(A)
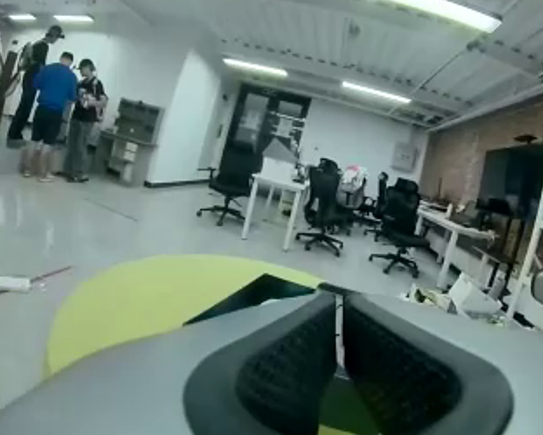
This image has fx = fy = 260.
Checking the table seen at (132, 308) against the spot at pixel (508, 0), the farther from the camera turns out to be the spot at pixel (508, 0).
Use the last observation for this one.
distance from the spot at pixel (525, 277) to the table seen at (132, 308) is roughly 8.0 feet
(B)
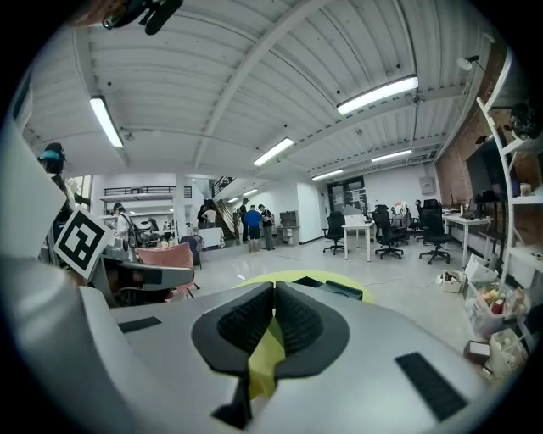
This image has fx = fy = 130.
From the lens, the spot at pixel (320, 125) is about 8.1 feet away.
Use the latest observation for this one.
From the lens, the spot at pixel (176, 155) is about 9.4 feet away.
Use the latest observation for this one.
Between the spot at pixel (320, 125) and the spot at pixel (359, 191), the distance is 12.9 feet.
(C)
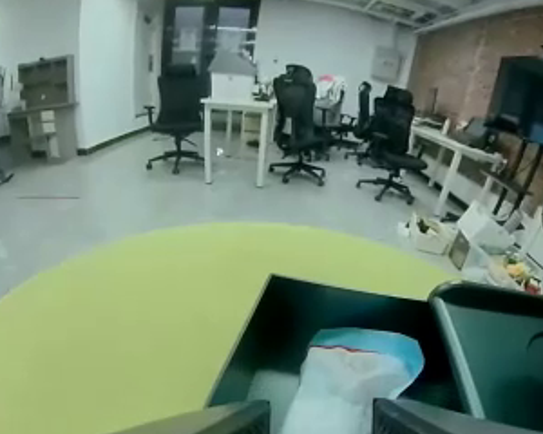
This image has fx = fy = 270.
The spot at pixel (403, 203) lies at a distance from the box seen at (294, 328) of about 10.3 feet.
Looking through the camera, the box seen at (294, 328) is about 0.7 feet away.
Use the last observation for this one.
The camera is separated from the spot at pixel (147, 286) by 1.0 feet.
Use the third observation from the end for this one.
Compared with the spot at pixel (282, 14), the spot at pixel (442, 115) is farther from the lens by 3.9 feet.
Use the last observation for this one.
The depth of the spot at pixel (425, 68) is 14.9 feet.
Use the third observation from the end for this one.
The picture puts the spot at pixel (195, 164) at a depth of 19.7 feet.
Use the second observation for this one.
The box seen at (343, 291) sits 1.2 feet from the camera.
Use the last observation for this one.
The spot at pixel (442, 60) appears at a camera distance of 13.2 feet.
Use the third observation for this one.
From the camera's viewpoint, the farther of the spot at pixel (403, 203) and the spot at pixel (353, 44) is the spot at pixel (353, 44).
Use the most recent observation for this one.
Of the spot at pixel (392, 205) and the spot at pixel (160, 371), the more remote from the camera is the spot at pixel (392, 205).
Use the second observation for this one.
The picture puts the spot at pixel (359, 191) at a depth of 16.7 feet.
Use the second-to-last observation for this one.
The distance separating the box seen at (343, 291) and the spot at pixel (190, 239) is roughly 12.6 feet.
